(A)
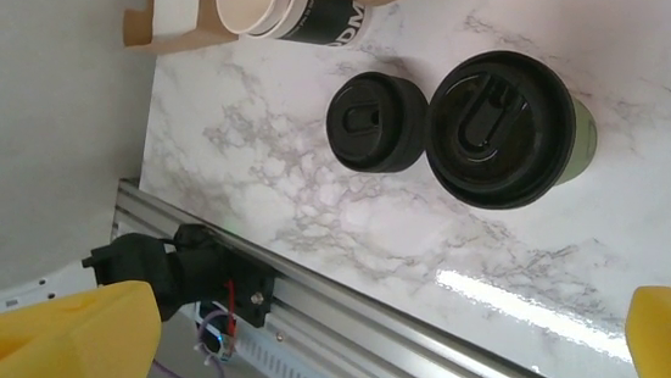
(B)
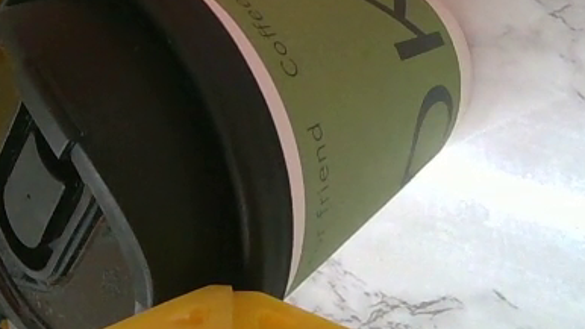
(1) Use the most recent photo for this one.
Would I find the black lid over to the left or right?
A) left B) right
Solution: A
